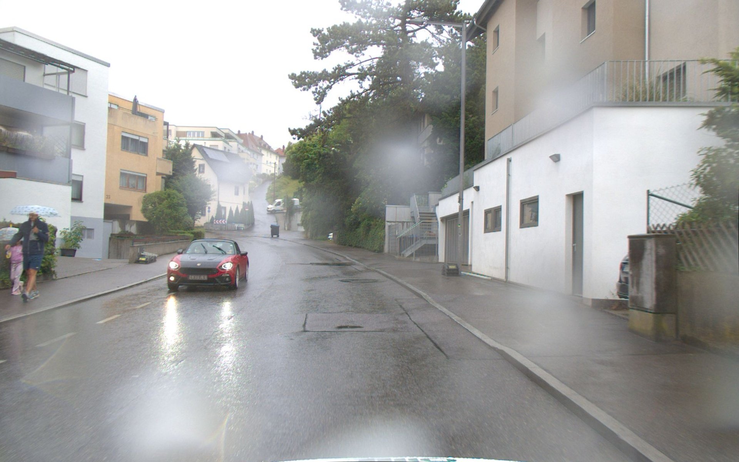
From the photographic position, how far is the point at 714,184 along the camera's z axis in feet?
25.8

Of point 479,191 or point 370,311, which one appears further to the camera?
point 479,191

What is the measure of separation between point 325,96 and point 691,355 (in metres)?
39.6

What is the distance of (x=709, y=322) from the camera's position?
7489 mm

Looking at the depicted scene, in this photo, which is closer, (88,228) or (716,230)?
(716,230)

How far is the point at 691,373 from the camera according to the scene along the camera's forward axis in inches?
248

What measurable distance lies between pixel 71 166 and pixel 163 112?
2487 centimetres

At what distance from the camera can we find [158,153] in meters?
55.9

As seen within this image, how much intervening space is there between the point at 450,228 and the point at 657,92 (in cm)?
1789

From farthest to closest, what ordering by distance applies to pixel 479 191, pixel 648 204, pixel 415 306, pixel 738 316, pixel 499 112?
pixel 499 112
pixel 479 191
pixel 415 306
pixel 648 204
pixel 738 316

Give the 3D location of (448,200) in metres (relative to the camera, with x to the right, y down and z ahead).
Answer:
(3.68, -1.27, 31.30)

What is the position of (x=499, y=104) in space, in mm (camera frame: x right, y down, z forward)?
(5756, -5424, 28843)

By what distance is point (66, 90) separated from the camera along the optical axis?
32602 mm

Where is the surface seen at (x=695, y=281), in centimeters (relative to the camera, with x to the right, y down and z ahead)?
(398, 64, 773)

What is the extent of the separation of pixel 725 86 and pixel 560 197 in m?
7.21

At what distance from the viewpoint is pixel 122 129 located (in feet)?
156

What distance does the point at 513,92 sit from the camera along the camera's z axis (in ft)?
88.1

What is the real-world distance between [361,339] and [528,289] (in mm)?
7506

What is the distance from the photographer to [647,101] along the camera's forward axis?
1293 cm

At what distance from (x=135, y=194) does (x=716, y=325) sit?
47455mm

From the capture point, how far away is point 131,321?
10.4 m

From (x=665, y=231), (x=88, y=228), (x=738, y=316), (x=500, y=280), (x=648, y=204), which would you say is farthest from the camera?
(x=88, y=228)

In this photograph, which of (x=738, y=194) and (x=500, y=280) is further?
(x=500, y=280)
